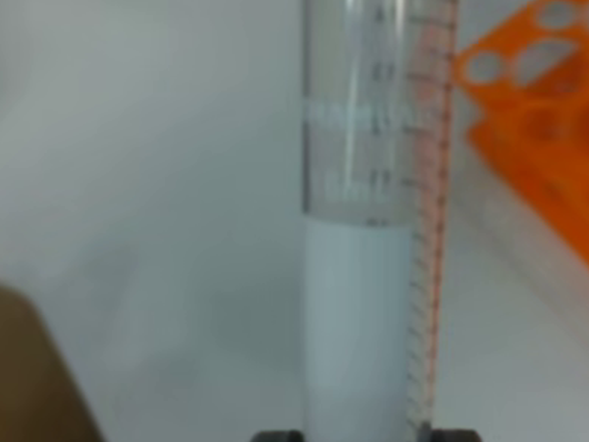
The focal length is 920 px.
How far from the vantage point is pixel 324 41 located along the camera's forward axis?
0.09 metres

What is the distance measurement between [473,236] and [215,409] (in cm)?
13.7

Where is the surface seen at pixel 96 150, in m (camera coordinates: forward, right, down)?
(0.496, -0.104, -0.037)

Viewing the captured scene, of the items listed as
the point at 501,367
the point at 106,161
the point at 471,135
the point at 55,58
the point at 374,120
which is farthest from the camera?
the point at 55,58

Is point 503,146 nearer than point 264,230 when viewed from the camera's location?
Yes

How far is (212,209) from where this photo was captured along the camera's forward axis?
45.4 cm

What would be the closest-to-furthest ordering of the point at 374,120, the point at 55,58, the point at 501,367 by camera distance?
1. the point at 374,120
2. the point at 501,367
3. the point at 55,58

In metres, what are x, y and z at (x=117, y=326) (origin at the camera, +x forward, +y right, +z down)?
(0.441, -0.084, 0.050)

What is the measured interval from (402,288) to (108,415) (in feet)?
1.15

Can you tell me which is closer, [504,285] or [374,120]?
[374,120]

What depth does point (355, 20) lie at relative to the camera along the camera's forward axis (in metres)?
0.09

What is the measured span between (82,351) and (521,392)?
20.7 centimetres

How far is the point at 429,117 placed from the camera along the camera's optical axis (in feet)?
0.29

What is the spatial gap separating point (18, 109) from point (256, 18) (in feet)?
0.47

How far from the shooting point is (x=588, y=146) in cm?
34.5

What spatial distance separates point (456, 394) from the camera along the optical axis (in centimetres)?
37.3

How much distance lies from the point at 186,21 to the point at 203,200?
116 mm

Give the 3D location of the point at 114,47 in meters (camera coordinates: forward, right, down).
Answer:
(0.525, -0.100, -0.096)

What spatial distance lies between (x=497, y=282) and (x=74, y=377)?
0.20 meters

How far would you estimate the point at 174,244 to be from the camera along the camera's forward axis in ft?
1.48

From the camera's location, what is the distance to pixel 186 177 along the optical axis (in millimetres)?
468

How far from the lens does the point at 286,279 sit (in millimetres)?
423
